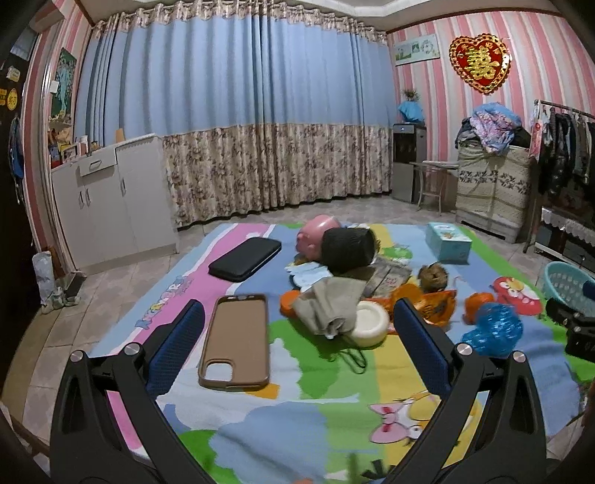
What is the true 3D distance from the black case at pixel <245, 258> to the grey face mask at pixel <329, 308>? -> 220 mm
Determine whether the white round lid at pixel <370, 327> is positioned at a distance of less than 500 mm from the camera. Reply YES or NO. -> YES
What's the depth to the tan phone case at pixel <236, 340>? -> 241 mm
